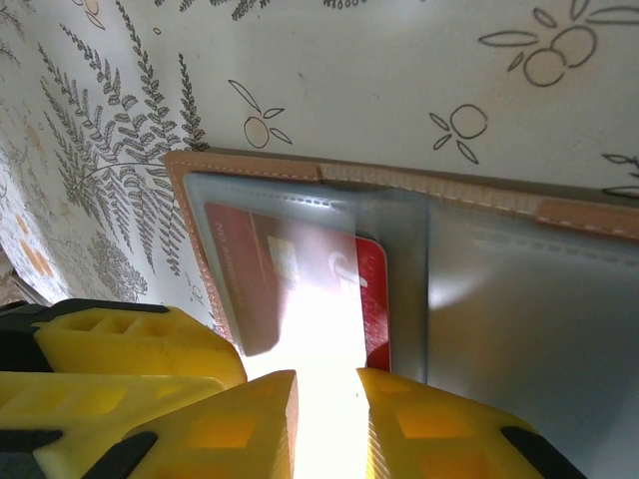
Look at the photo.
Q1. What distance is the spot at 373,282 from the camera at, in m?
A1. 0.080

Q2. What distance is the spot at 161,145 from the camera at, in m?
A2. 0.127

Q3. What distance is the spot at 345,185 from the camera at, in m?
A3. 0.081

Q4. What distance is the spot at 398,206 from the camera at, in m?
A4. 0.071

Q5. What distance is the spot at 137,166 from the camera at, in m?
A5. 0.145

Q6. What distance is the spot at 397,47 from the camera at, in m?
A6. 0.065

